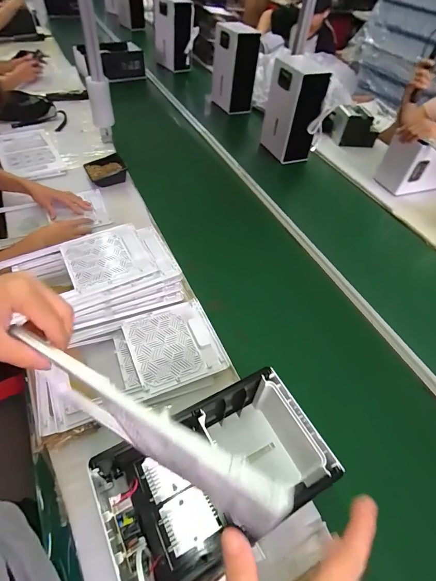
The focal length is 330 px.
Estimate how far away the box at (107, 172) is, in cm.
121.4
